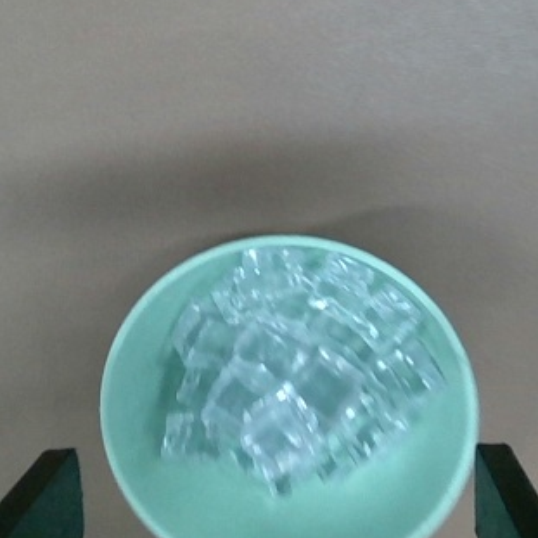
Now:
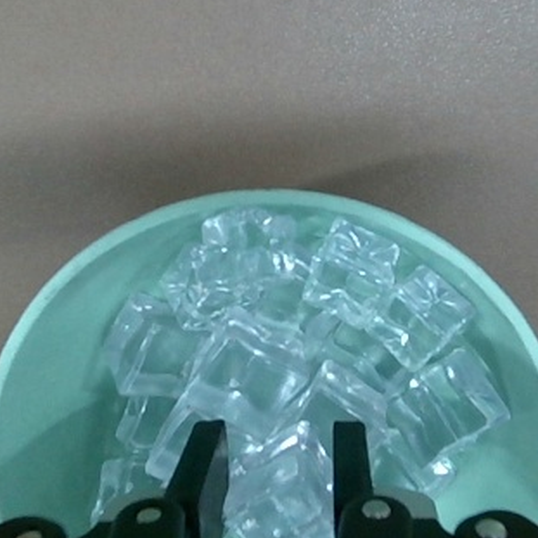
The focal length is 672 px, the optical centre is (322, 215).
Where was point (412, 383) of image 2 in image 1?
[380, 364]
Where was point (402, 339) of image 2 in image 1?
[373, 333]
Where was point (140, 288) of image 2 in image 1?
[198, 294]
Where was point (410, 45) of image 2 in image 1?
[384, 133]
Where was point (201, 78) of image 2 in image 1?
[239, 153]
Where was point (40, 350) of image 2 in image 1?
[135, 339]
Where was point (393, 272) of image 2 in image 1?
[368, 288]
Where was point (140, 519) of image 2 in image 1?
on the gripper
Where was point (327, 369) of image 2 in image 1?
[323, 351]
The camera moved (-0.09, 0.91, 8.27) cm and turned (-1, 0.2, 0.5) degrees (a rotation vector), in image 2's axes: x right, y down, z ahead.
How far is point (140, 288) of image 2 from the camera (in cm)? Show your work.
Match in image 1: (198, 294)
Lens distortion: small
Without the rotation = (198, 294) rotated by (1, -0.2, -0.5) degrees = (196, 283)
Disparity in x = 196 − 140 = 56 px
Pixels from centre = 196 − 322 = -126 px
Depth = (focal length × move right − pixels from centre × move ahead) / disparity = (672 × (-0.09) − (-126) × 8.27) / 56 = (-60.48 − (-1042.02)) / 56 = 981.54 / 56 = 17.5 cm
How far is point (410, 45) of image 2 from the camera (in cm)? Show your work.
Match in image 1: (384, 133)
Lens distortion: small
Without the rotation = (384, 133) rotated by (1, -0.2, -0.5) degrees = (381, 121)
Disparity in y = 121 − 45 = 76 px
Pixels from centre = 121 − 215 = -94 px
Depth = (focal length × move down − pixels from centre × move ahead) / disparity = (672 × 0.91 − (-94) × 8.27) / 76 = (611.52 − (-777.38)) / 76 = 1388.9 / 76 = 18.3 cm
